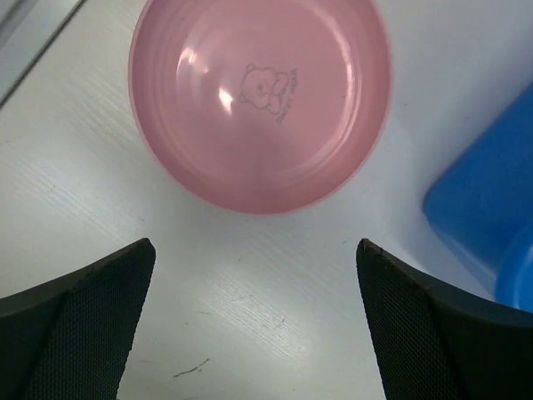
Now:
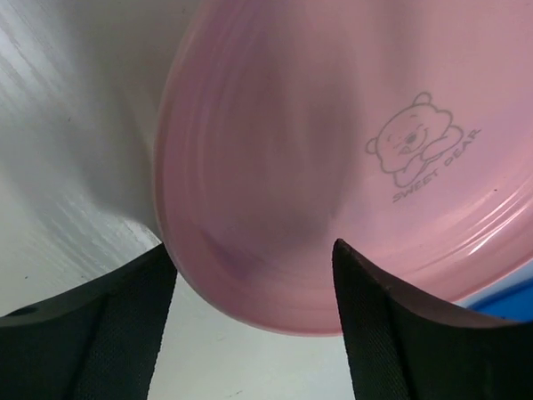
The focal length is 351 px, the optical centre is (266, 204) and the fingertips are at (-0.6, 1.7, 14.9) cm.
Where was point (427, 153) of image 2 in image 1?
[275, 91]
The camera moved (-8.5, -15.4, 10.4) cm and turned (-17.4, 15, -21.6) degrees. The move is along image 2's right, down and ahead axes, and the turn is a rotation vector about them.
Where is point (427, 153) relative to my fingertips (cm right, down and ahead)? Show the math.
Same point in image 1: (275, 91)
Lens distortion: small
With the camera's turn undone = (275, 91) rotated by (17.4, -15, 21.6) degrees = (249, -49)
Shift in y = -49 - 153 = -202 px
Pixels from centre = -49 - 204 = -253 px
Depth = (focal length × move down - pixels from centre × move ahead) / shift = (351 × (-15.4) - (-253) × 10.4) / (-202) = (-5405.4 - (-2631.2)) / (-202) = -2774.2 / (-202) = 13.7 cm
Right of the camera = (x - centre x) × depth / focal length = (427 - 266) × 13.7 / 351 = 6.3 cm
Down from the camera = (y - centre y) × depth / focal length = (153 - 204) × 13.7 / 351 = -2.0 cm
Offset = (right, down, depth) - fingertips = (6.3, -2.0, 13.7) - (-0.6, 1.7, 14.9) = (6.9, -3.7, -1.2) cm
Is that point where the fingertips would close? no
